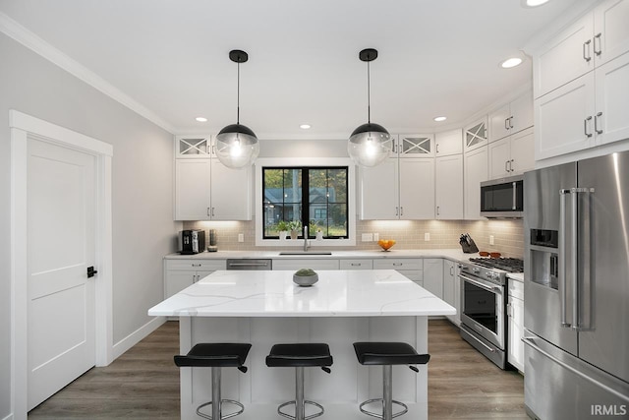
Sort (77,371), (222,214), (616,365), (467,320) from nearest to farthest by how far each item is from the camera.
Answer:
(616,365) < (77,371) < (467,320) < (222,214)

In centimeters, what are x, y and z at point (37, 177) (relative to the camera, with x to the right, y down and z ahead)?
(-207, -24, 246)

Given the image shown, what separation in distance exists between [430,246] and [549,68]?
10.3 ft

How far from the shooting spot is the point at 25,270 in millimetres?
2242

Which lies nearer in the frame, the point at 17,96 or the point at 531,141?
the point at 17,96

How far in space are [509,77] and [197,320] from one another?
333 centimetres

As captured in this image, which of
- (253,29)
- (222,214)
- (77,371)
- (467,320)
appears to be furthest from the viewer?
(222,214)

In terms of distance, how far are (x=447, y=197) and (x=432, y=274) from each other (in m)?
1.09

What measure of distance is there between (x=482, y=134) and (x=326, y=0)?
282 centimetres

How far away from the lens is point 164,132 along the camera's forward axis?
444 centimetres

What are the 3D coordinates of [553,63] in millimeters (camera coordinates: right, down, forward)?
(1592, -974, 2189)

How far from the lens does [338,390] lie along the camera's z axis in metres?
2.24

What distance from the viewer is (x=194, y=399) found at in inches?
88.0

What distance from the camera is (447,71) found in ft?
9.41

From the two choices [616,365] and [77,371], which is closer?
[616,365]

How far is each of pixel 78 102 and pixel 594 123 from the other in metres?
3.75

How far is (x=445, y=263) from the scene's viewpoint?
14.2 feet

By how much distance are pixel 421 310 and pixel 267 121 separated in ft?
10.6

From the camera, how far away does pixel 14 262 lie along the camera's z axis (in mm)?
2160

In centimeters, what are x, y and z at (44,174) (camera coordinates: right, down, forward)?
(-207, -27, 253)

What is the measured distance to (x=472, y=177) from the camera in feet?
13.7

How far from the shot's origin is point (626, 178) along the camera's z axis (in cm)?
157
